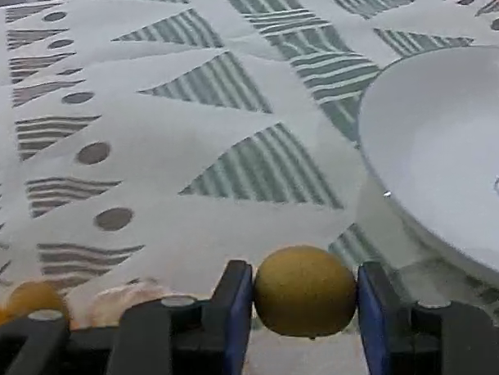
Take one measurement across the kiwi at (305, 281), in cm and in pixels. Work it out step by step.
Real size ≈ 2.2 cm
Edge pixels: (305, 246), (305, 337)
Size in pixels = 337 - 246 = 91 px
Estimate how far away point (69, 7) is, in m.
0.456
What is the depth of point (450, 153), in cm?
33.7
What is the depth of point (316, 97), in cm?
37.7
